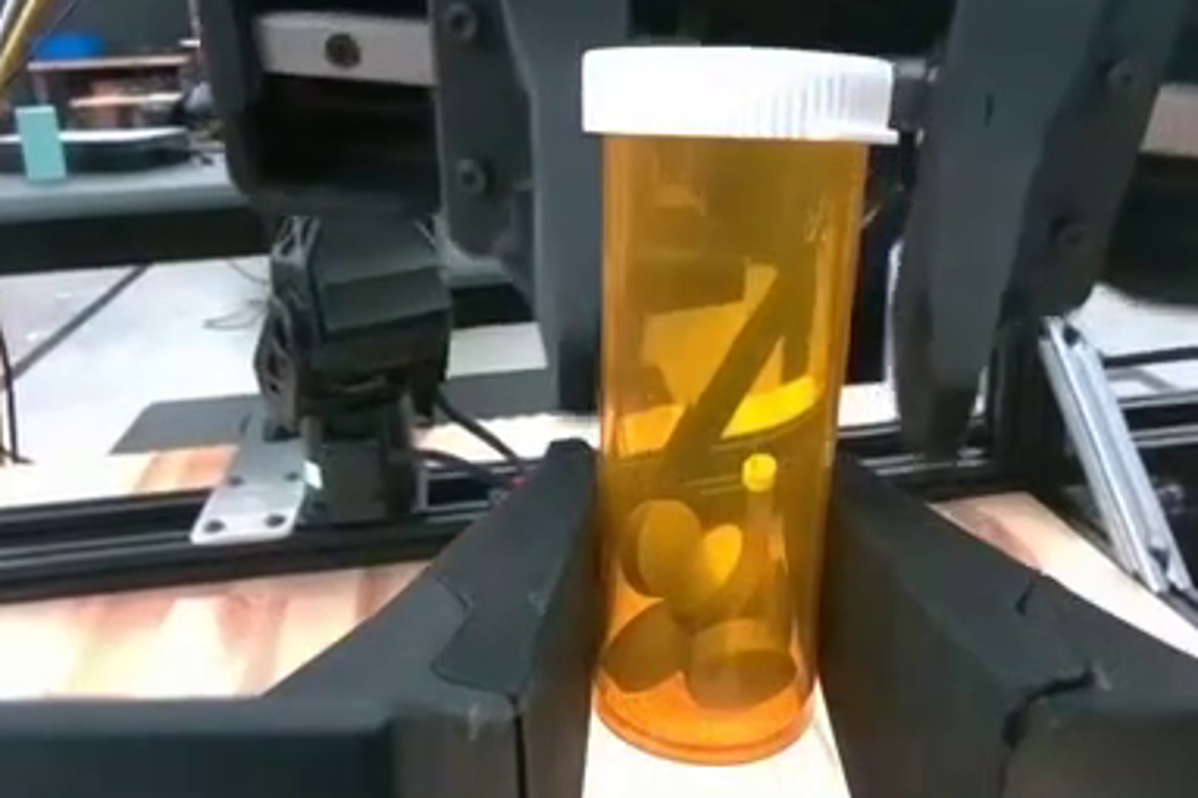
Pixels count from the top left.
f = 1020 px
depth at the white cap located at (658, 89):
8.1 centimeters
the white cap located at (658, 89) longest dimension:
2.5 centimeters
